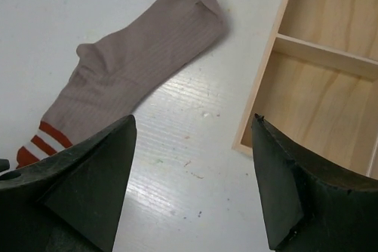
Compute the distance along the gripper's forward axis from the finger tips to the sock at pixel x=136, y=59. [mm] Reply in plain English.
The axial distance from the jaws to the sock at pixel x=136, y=59 is 160 millimeters.
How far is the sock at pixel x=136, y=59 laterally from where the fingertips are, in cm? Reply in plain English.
The lateral move that lines the hand up with the sock at pixel x=136, y=59 is 7.2 centimeters to the left.
